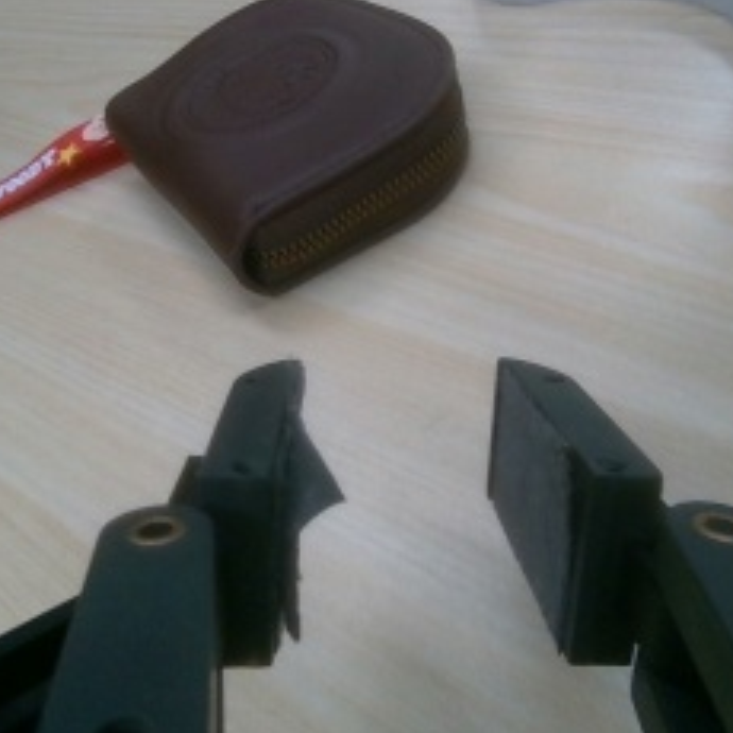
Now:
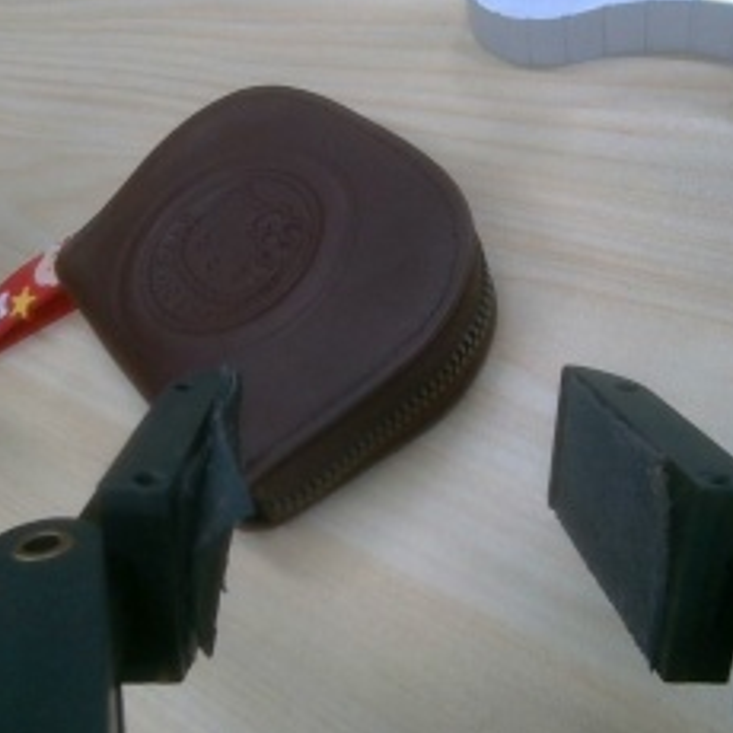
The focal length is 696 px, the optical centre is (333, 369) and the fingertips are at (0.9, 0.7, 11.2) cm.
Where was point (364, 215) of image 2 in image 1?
[370, 56]
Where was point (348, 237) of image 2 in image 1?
[355, 69]
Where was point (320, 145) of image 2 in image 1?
[339, 20]
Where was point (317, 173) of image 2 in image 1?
[334, 36]
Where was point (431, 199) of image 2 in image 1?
[424, 44]
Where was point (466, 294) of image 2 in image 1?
[446, 102]
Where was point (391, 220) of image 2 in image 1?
[391, 57]
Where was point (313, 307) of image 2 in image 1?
[322, 111]
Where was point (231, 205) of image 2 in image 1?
[261, 59]
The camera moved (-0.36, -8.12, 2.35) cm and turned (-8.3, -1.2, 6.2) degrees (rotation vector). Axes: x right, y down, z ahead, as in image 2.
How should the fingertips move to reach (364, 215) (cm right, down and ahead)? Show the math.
In image 1: (370, 56)
Lens distortion: small
With the camera's turn undone = (370, 56) rotated by (8.3, 1.2, -6.2) degrees = (346, -78)
Disparity in y = -78 - 215 = -293 px
Pixels from centre = -78 - 369 = -447 px
Depth = (focal length * move down - pixels from centre * move ahead) / disparity = (696 * (-8.12) - (-447) * 2.35) / (-293) = (-5651.52 - (-1050.45)) / (-293) = -4601.07 / (-293) = 15.7 cm
Right of the camera = (x - centre x) * depth / focal length = (364 - 333) * 15.7 / 696 = 0.7 cm
Down from the camera = (y - centre y) * depth / focal length = (215 - 369) * 15.7 / 696 = -3.5 cm
Offset = (right, down, depth) - fingertips = (0.7, -3.5, 15.7) - (0.9, 0.7, 11.2) = (-0.2, -4.2, 4.5) cm
Would the fingertips close on that exact spot? no
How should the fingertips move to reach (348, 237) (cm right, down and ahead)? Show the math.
In image 1: (355, 69)
Lens distortion: small
With the camera's turn undone = (355, 69) rotated by (8.3, 1.2, -6.2) degrees = (331, -61)
Disparity in y = -61 - 237 = -298 px
Pixels from centre = -61 - 369 = -430 px
Depth = (focal length * move down - pixels from centre * move ahead) / disparity = (696 * (-8.12) - (-430) * 2.35) / (-298) = (-5651.52 - (-1010.5)) / (-298) = -4641.02 / (-298) = 15.6 cm
Right of the camera = (x - centre x) * depth / focal length = (348 - 333) * 15.6 / 696 = 0.3 cm
Down from the camera = (y - centre y) * depth / focal length = (237 - 369) * 15.6 / 696 = -3.0 cm
Offset = (right, down, depth) - fingertips = (0.3, -3.0, 15.6) - (0.9, 0.7, 11.2) = (-0.6, -3.7, 4.4) cm
Would the fingertips close on that exact spot? no
